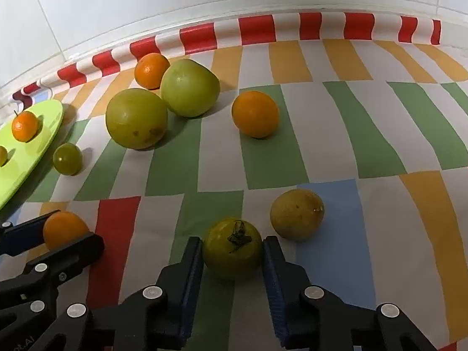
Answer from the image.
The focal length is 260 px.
**How wide does the small yellow-brown fruit measure? Give it in cm.**
2.6

**To grasp the yellow-green tomato, what opening width is needed? Give it in cm.**
2.6

**distance from the yellow-green tomato located at (233,247) to the small yellow-brown fruit located at (297,214)? Give it in cm.**
3.4

**Depth of the yellow-green tomato from the viewer? Give it in cm.**
11.0

**What's the distance to the small yellow-brown fruit from the camera position? Give it in cm.**
11.8

